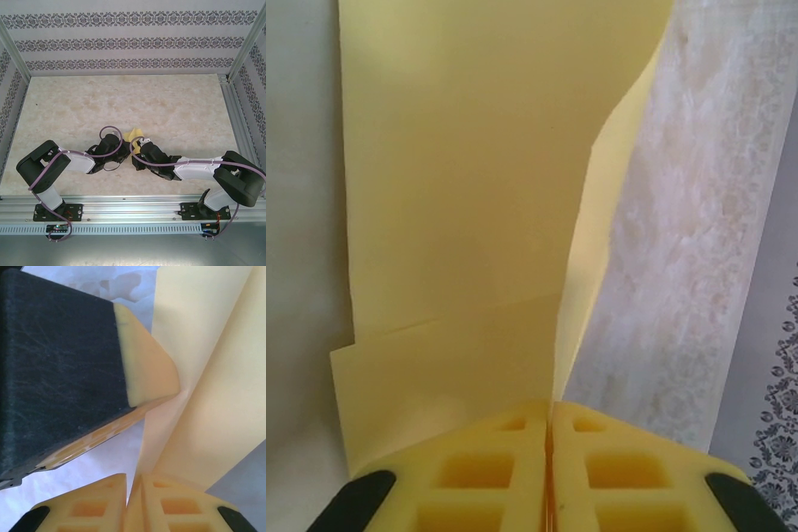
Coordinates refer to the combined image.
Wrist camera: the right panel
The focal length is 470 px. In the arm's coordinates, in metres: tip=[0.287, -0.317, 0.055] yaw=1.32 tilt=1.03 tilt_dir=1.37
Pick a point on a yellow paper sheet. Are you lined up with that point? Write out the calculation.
Yellow paper sheet: pixel (471, 139)
Spot straight below the gripper: (429, 368)
Gap right in the picture ~ 0.023 m
Gap up in the picture ~ 0.048 m
Picture right, in the arm's axes = (cos(yaw), sin(yaw)) = (cos(1.32), sin(1.32)) = (0.248, 0.969)
Picture up, in the arm's axes = (-sin(yaw), cos(yaw)) = (-0.969, 0.248)
Move = gap right * picture right + gap up * picture up = 0.023 * (0.248, 0.969) + 0.048 * (-0.969, 0.248) = (-0.041, 0.034) m
Target = tip + move = (0.287, -0.317) + (-0.041, 0.034) = (0.246, -0.283) m
Distance to move = sqrt((-0.041)**2 + 0.034**2) = 0.053 m
Lined up (within 0.02 m)? 0.053 >= 0.02, so no
